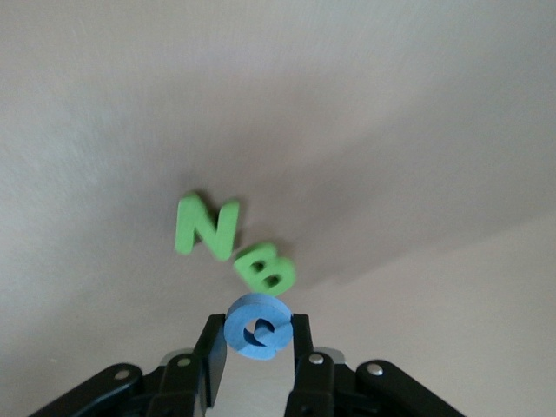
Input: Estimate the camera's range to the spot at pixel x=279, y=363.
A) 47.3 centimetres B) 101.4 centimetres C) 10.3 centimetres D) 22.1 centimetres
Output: D) 22.1 centimetres
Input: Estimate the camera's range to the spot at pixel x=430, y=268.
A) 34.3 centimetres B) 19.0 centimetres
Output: B) 19.0 centimetres
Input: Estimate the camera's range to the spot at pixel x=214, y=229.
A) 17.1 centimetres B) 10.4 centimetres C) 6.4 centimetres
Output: A) 17.1 centimetres
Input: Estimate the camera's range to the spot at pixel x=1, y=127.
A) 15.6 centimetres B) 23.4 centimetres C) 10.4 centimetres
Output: A) 15.6 centimetres
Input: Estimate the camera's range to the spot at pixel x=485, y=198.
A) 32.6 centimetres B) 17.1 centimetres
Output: B) 17.1 centimetres
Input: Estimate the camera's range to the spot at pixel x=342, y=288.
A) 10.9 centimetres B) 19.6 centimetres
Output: B) 19.6 centimetres
